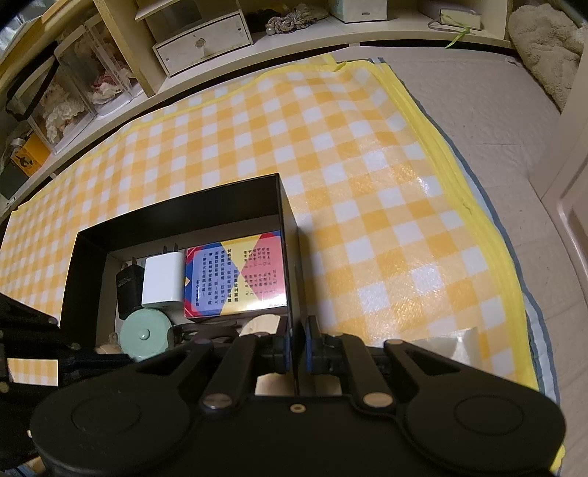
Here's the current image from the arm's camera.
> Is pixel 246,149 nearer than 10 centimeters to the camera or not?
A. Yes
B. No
B.
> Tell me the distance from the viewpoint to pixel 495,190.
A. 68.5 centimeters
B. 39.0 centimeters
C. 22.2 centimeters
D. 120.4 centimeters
C.
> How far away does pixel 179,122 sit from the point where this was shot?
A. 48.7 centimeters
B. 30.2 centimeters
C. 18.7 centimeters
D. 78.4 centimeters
B.
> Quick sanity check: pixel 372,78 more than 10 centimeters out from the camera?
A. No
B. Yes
B.
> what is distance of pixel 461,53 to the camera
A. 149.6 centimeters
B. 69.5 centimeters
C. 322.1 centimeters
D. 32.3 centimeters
D.
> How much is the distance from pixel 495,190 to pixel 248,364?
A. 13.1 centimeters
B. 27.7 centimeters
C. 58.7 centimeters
B.
